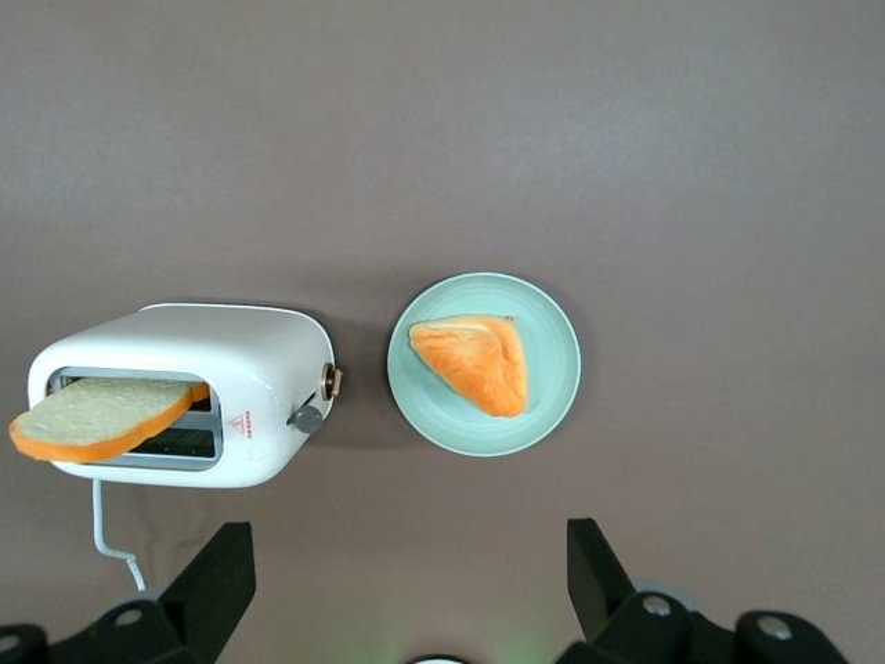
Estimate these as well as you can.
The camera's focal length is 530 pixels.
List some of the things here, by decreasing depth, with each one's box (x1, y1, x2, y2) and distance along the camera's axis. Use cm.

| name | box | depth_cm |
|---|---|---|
| light green plate | [387, 273, 581, 456] | 55.4 |
| bread slice | [409, 314, 528, 418] | 52.3 |
| white toaster | [28, 303, 342, 487] | 43.4 |
| bread slice | [8, 378, 209, 462] | 39.8 |

